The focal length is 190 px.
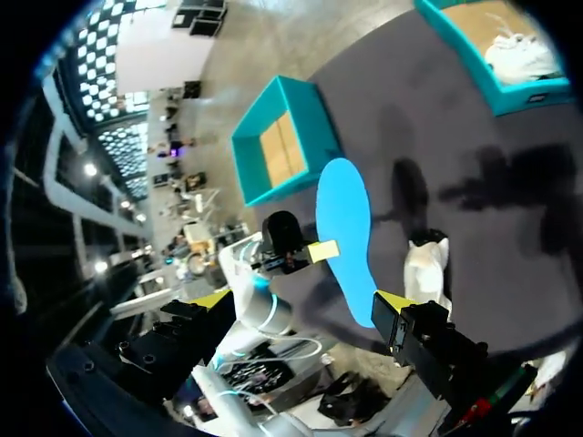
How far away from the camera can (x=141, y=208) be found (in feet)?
15.13

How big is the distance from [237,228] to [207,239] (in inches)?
27.90

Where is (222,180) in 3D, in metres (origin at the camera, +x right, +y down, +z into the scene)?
(-1.556, -0.828, 3.377)

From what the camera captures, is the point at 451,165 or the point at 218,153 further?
the point at 218,153

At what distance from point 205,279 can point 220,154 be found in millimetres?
2266

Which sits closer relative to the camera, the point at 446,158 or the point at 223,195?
the point at 446,158

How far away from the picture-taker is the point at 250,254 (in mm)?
398

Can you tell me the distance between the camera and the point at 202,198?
3727 mm

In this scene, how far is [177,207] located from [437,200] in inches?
269.55

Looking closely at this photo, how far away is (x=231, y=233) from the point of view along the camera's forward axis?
318.4cm

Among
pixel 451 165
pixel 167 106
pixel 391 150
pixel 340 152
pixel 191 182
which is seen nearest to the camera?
pixel 451 165

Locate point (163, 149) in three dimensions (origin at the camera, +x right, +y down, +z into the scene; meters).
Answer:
(-4.755, -2.512, 4.847)

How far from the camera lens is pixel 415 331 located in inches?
2.43

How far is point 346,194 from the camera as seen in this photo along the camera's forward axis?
240 millimetres

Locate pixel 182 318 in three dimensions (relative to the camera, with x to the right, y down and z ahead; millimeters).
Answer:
(-52, 40, 63)

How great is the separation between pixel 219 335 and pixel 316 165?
397 mm

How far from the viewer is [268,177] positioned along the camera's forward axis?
0.76 metres

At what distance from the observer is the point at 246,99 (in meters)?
2.20

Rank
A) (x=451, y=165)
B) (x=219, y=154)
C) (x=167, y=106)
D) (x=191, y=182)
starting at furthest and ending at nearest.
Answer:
(x=167, y=106)
(x=191, y=182)
(x=219, y=154)
(x=451, y=165)

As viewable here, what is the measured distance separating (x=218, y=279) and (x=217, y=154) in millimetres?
2432

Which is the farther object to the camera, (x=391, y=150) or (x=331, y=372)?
(x=331, y=372)

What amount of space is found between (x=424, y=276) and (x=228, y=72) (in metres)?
3.91

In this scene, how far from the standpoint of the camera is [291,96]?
411 mm
